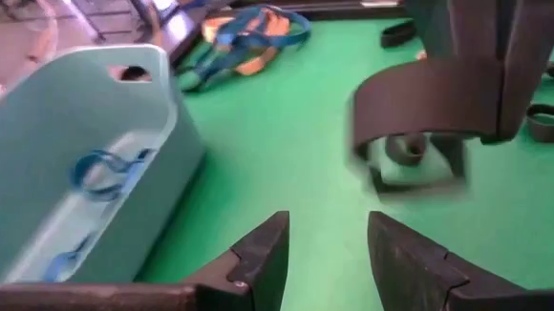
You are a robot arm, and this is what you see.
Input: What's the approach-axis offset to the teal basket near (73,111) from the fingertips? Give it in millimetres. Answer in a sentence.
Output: The gripper's remaining advance to be level with the teal basket near (73,111) is 272 mm.
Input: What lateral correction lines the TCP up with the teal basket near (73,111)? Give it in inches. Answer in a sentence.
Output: Compared with the fingertips, the teal basket near (73,111) sits off to the side by 11.1 in left.
